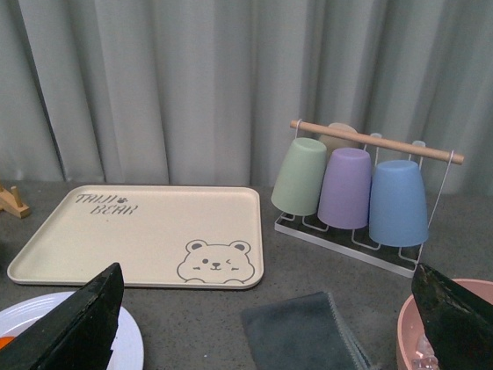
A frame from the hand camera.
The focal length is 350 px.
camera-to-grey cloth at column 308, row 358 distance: 38.9 centimeters
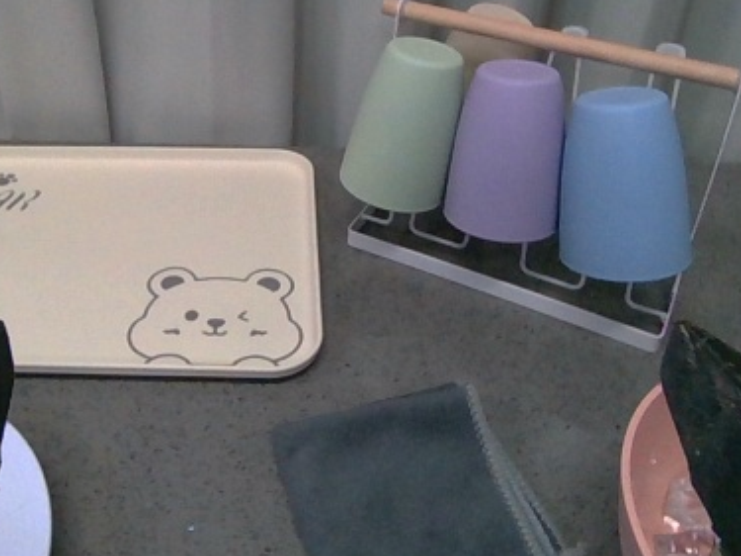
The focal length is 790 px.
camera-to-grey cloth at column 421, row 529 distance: 39.2 centimeters
